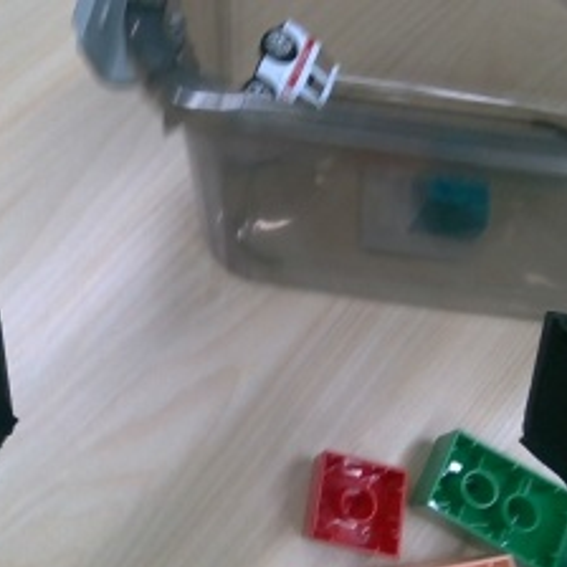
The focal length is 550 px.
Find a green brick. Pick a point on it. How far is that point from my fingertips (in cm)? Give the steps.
Where the fingertips would meet: pixel (264, 340), depth ≈ 11.4 cm
Green brick: pixel (515, 510), depth ≈ 20.4 cm
Ahead = object depth - fingertip depth = 20.4 - 11.4 = 9.0 cm
Right of the fingertips ≈ 10.2 cm
Down from the fingertips ≈ 6.9 cm
Straight-line distance = sqrt(ahead^2 + right^2 + down^2) = sqrt(9.0^2 + 10.2^2 + 6.9^2) = 15.3 cm
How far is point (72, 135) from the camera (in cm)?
28.3
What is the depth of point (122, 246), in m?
0.26
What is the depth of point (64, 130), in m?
0.28
